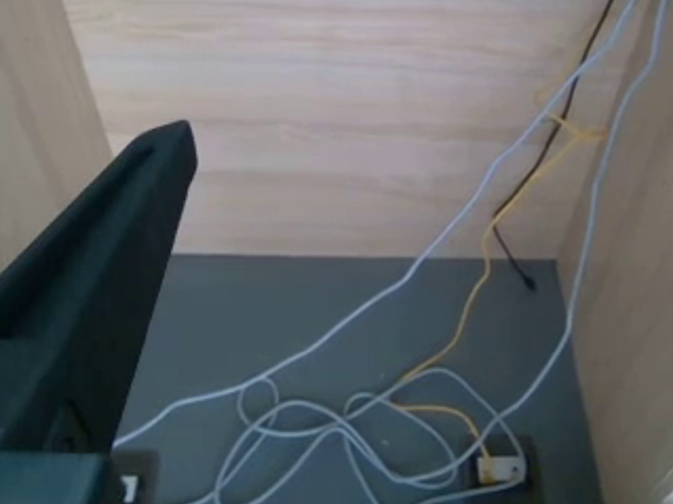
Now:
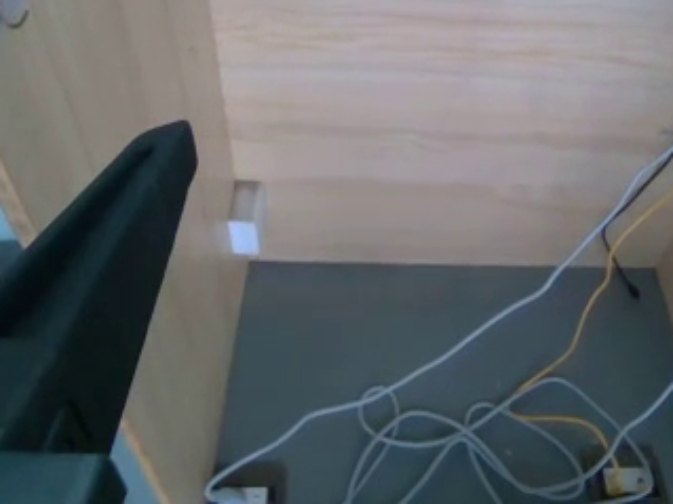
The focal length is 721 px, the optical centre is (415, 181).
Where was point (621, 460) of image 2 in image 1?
[493, 449]
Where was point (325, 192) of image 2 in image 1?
[209, 182]
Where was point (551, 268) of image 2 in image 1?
[449, 260]
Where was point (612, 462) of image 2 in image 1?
[482, 450]
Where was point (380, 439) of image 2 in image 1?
[255, 429]
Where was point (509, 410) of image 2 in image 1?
[389, 399]
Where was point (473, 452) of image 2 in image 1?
[348, 441]
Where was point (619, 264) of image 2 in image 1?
[512, 256]
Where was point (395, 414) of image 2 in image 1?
[274, 404]
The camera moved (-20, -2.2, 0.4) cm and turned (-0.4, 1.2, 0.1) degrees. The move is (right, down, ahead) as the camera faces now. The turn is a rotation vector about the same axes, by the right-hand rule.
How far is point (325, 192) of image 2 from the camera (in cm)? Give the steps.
Same point in image 1: (209, 182)
Lens distortion: small
Corrected for the turn = (209, 182) rotated by (0.4, -1.2, -0.1) degrees = (193, 177)
Shift in x = 193 − 325 = -132 px
Pixels from centre = 193 − 415 = -222 px
Depth = (focal length × move right − pixels from centre × move ahead) ÷ shift = (721 × (-20) − (-222) × 0.4) ÷ (-132) = (-14420 − (-88.8)) ÷ (-132) = -14331.2 ÷ (-132) = 108.6 cm
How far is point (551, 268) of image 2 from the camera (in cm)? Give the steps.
Same point in image 1: (449, 260)
Lens distortion: small
Corrected for the turn = (449, 260) rotated by (0.4, -1.2, -0.1) degrees = (434, 255)
Shift in x = 434 − 551 = -117 px
Pixels from centre = 434 − 415 = 19 px
Depth = (focal length × move right − pixels from centre × move ahead) ÷ shift = (721 × (-20) − 19 × 0.4) ÷ (-117) = (-14420 − 7.6) ÷ (-117) = -14427.6 ÷ (-117) = 123.3 cm
